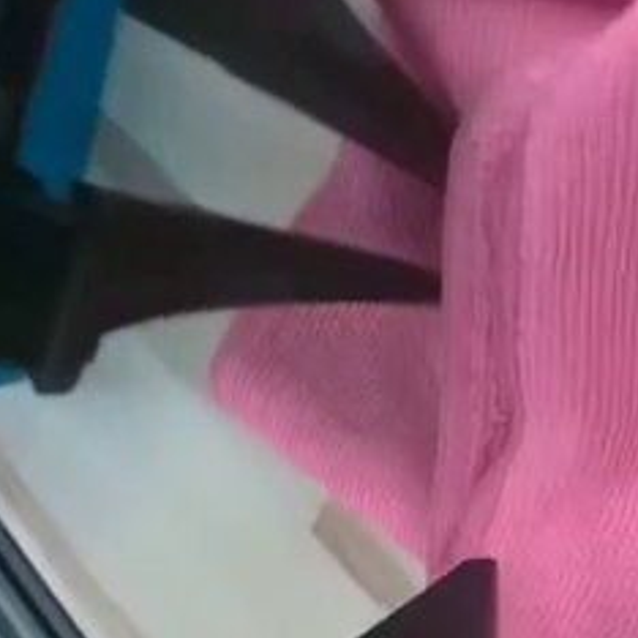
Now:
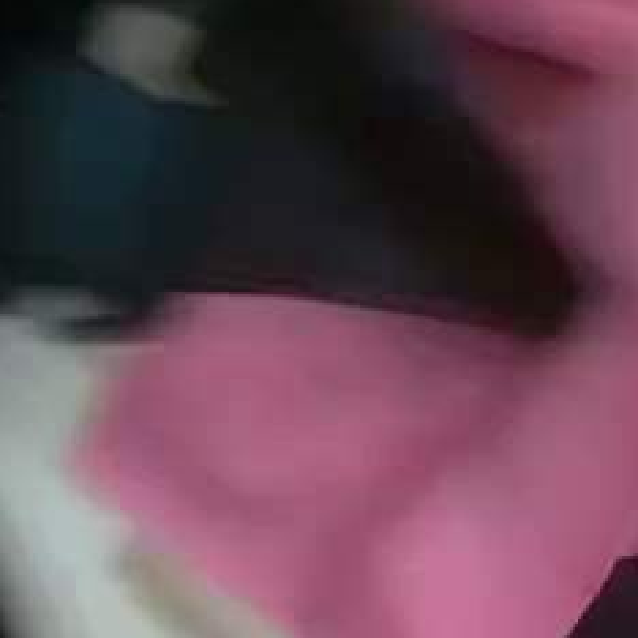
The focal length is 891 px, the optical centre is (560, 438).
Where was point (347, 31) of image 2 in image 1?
moved
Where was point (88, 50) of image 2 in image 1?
moved
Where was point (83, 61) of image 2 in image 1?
moved
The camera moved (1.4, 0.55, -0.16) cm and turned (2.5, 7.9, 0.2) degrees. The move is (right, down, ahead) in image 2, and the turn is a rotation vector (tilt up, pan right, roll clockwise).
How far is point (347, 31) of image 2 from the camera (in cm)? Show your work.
Match in image 1: it moved, so can't triangulate
Depth ≈ 10.9 cm
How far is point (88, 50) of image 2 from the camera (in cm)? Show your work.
Match in image 1: it moved, so can't triangulate
Depth ≈ 9.5 cm
